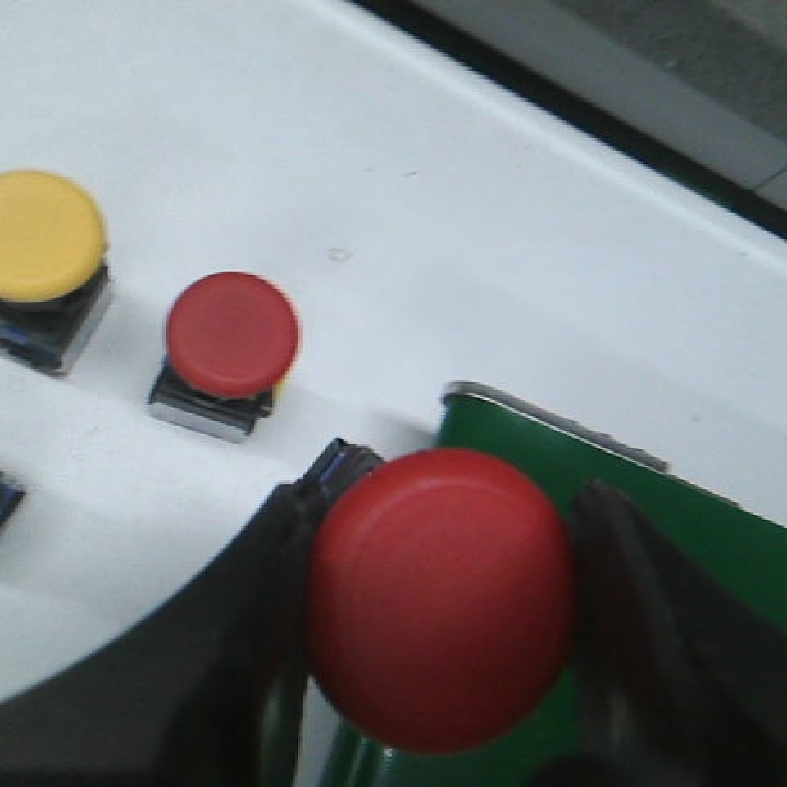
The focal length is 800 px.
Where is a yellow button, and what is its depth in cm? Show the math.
Location: (28, 233)
Endpoints: (29, 171), (29, 302)
Size in the image = 302 - 171 = 131 px
Real size ≈ 3.6 cm
Distance from the camera = focal length * real size / size in the image = 800 * 3.6 / 131 = 22.0 cm
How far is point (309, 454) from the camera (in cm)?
30.2
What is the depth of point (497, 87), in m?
0.380
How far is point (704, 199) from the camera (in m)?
0.409
